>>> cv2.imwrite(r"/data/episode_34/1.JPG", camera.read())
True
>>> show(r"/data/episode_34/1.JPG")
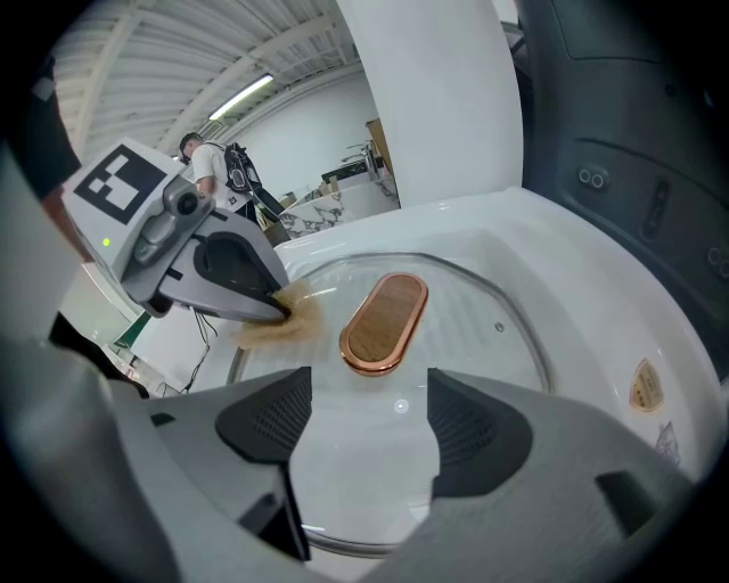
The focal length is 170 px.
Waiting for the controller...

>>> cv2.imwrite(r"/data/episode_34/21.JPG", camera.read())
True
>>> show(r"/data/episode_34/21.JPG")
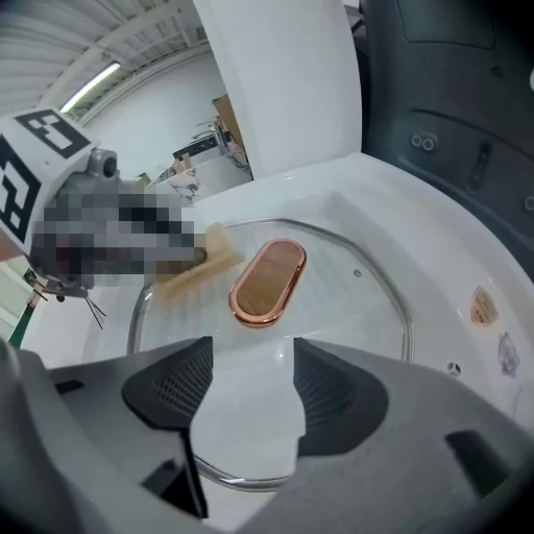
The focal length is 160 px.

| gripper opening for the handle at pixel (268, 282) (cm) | 3.5 |
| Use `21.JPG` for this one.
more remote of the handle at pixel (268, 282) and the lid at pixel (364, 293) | lid |
